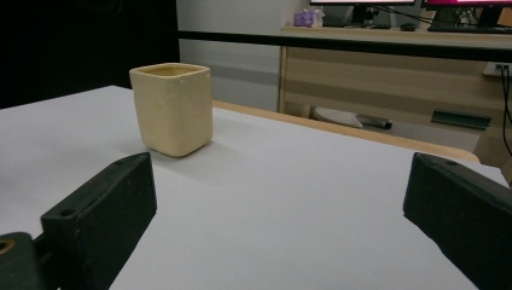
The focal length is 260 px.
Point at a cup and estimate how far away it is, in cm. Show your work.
Pixel: (172, 109)
Edge pixels: (136, 112), (212, 108)
Apparent size = √((212 − 136)² + (112 − 108)²) = 76 px
Physical size ≈ 9.8 cm
Depth = focal length × physical size ÷ apparent size = 260 × 9.8 ÷ 76 = 33.5 cm
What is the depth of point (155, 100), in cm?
31.5
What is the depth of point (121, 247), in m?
0.070
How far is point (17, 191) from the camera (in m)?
0.279
